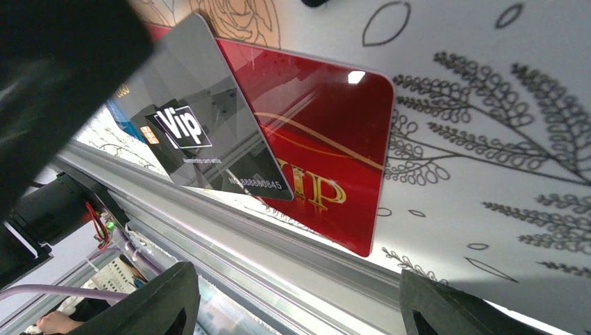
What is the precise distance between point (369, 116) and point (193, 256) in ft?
0.651

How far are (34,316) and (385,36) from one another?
2.646 ft

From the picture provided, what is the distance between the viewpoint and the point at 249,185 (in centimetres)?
10.2

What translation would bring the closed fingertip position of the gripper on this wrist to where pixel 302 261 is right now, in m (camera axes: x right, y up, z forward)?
(0.001, -0.005, 0.033)

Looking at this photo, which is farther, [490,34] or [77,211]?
[77,211]

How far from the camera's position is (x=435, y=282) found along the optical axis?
0.245ft

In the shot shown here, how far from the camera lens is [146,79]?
10.1cm

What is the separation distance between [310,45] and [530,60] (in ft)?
0.108

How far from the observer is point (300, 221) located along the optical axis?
0.094 metres

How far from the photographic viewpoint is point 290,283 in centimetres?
13.0

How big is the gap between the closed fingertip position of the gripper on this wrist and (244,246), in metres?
0.062

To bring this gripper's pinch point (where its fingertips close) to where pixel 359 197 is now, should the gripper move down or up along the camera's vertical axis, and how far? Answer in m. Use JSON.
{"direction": "up", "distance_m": 0.027}

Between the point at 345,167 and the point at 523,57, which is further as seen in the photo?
the point at 345,167

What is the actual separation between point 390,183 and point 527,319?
40 mm

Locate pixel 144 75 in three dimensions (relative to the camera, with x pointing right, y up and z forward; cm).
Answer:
(-5.2, 3.2, 10.1)

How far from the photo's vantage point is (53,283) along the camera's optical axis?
2.021ft

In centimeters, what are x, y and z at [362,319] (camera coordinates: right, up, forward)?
(2.4, -5.4, 10.8)

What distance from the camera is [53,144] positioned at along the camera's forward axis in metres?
0.051

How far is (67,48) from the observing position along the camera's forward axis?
0.133ft

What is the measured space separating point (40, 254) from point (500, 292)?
16.04 inches

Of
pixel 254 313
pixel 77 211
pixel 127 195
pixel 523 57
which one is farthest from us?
pixel 77 211

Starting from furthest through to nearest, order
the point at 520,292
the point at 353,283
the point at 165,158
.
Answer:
the point at 165,158
the point at 353,283
the point at 520,292

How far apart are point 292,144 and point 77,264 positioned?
0.773m

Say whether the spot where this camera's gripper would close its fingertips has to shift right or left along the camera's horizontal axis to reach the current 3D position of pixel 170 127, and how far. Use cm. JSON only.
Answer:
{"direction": "left", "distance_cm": 5.0}

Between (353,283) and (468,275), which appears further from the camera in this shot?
(353,283)

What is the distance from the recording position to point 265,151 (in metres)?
0.083

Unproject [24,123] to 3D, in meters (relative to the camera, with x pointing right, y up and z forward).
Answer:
(-0.042, 0.007, 0.045)
